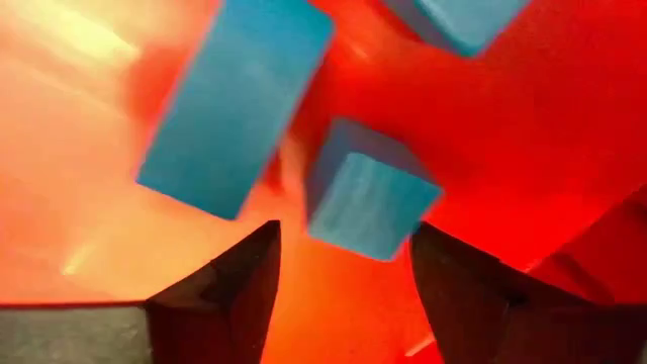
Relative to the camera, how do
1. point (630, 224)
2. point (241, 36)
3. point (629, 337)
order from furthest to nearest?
point (630, 224), point (241, 36), point (629, 337)

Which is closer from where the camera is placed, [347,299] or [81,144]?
[81,144]

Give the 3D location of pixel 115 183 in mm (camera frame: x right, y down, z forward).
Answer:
(-74, 1, 117)

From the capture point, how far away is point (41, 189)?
0.12 metres

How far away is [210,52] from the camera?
7.9cm

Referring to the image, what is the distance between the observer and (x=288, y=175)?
122 mm

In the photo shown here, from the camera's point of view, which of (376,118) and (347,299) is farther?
(347,299)

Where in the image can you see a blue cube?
[425, 206]

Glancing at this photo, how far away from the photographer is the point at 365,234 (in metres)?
0.09

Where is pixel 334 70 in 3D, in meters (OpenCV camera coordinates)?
(0.004, -0.035, 0.106)

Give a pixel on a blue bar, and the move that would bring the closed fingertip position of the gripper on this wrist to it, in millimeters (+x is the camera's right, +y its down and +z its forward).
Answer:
[238,101], offset (-32, -38, -26)

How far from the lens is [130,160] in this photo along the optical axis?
11.4 cm

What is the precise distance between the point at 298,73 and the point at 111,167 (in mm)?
77

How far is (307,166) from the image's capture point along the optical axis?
120mm

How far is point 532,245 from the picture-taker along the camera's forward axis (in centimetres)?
14.7

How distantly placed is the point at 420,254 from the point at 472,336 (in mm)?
28

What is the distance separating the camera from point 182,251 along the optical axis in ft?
0.44

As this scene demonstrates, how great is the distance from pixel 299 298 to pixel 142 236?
2.86 inches

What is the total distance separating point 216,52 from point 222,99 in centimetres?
1.1
